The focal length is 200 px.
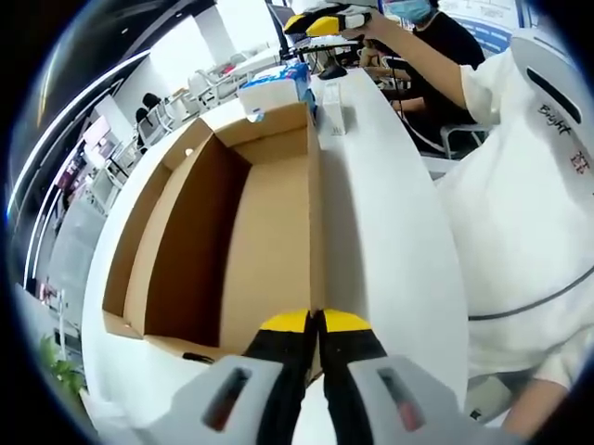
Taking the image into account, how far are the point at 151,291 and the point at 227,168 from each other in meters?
0.217

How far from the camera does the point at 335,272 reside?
19.5 centimetres

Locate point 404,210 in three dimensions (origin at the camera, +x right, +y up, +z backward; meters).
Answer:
(0.109, 0.017, -0.211)

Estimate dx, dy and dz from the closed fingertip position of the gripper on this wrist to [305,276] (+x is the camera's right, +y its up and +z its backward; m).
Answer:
(-0.004, -0.003, -0.073)

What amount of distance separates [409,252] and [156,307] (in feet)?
0.865

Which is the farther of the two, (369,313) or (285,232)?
(285,232)

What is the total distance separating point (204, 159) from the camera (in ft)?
0.759

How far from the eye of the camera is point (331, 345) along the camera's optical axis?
2.95 inches

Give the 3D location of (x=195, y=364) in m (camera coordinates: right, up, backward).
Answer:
(-0.148, -0.178, -0.166)

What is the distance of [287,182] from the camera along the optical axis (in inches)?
10.85

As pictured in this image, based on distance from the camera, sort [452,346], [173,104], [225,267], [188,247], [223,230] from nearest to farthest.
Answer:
[452,346] < [188,247] < [225,267] < [223,230] < [173,104]

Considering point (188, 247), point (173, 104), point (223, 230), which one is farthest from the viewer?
point (173, 104)

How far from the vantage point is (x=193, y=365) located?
165mm

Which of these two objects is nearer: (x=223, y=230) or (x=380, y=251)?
(x=380, y=251)

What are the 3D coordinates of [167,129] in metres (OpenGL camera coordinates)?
(-2.353, 1.561, -2.243)

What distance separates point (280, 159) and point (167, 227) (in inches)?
8.07

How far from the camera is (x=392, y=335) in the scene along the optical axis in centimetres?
14.9

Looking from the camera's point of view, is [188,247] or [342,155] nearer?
[188,247]

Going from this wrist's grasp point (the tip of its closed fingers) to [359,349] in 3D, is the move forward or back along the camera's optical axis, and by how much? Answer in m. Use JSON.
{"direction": "back", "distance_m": 0.055}

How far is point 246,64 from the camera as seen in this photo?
54.41 inches

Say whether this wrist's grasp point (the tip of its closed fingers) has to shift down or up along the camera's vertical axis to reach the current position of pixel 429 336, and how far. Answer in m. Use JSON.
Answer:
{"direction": "down", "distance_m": 0.055}

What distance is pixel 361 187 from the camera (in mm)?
243

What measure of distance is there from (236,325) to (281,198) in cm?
17.2

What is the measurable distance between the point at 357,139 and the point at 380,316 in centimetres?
26.4

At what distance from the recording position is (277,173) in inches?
11.40

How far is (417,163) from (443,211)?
0.281ft

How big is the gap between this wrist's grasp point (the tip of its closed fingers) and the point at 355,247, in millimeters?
97
